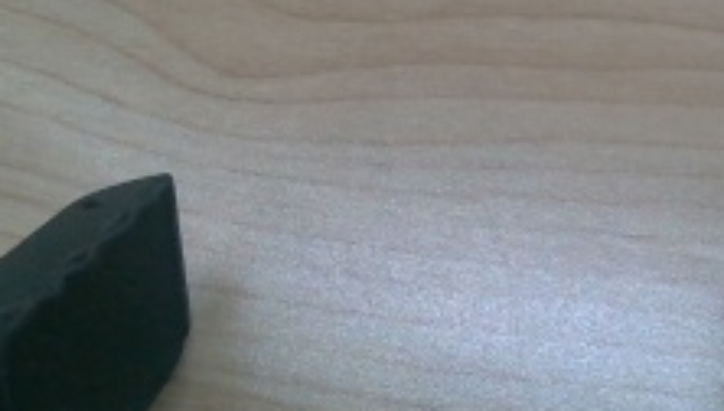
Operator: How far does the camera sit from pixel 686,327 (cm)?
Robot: 9.7 centimetres
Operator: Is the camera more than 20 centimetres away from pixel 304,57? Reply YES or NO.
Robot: NO
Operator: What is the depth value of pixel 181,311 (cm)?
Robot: 9.3 centimetres
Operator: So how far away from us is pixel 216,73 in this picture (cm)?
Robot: 12.2 centimetres
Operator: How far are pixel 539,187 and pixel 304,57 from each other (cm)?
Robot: 4.6 centimetres
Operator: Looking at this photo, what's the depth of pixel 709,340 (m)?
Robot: 0.096 metres
